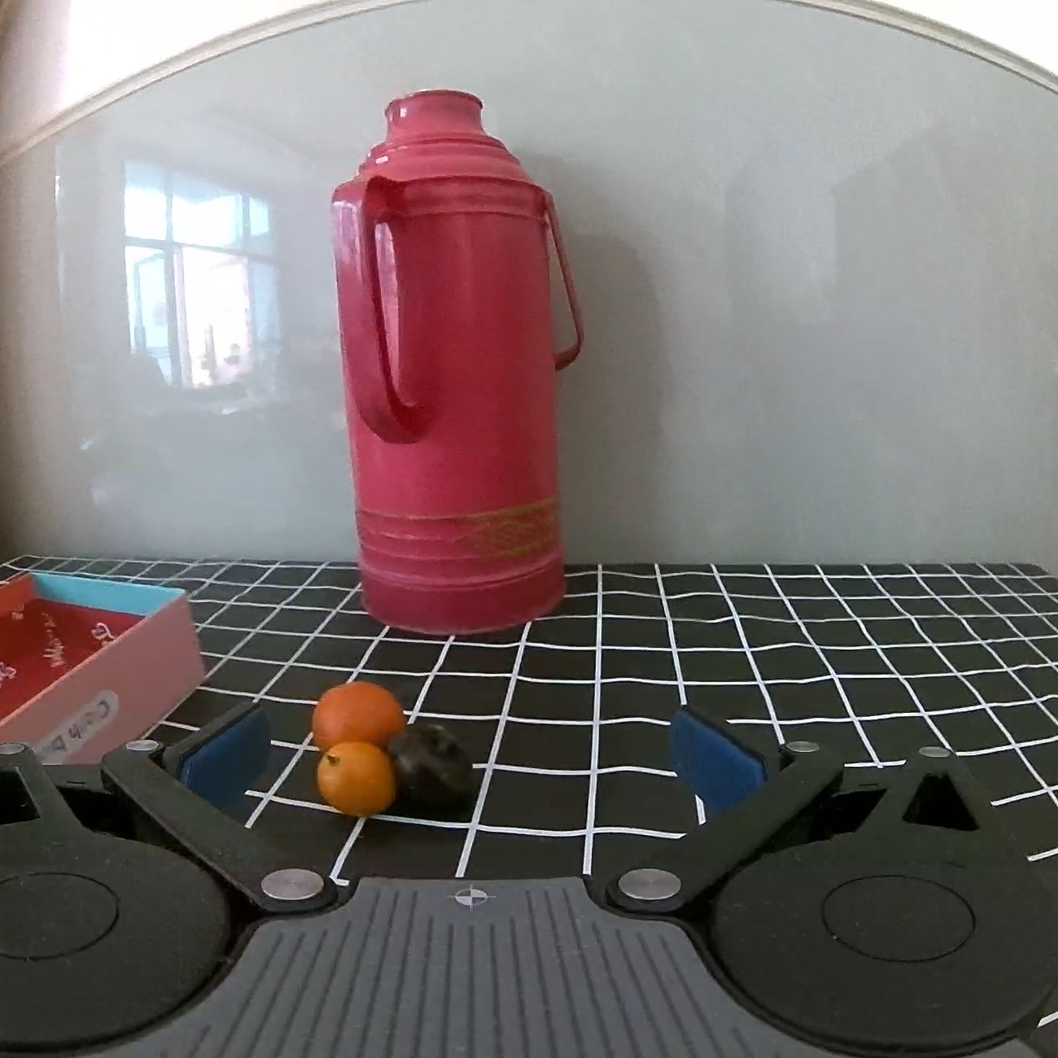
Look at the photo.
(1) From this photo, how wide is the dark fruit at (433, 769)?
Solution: 0.030 m
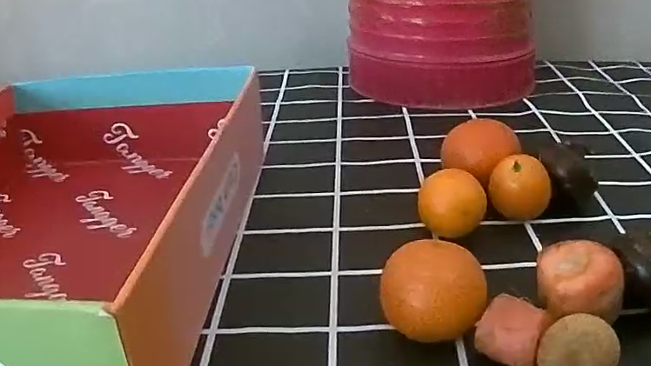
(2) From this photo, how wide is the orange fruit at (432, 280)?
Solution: 0.038 m
